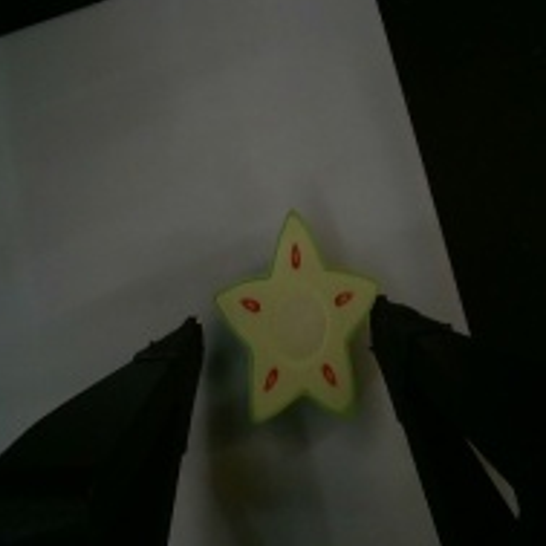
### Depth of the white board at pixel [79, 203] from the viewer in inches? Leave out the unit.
6.1

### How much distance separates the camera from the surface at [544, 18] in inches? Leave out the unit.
6.4

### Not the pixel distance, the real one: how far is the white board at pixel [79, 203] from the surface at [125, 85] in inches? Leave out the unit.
1.4

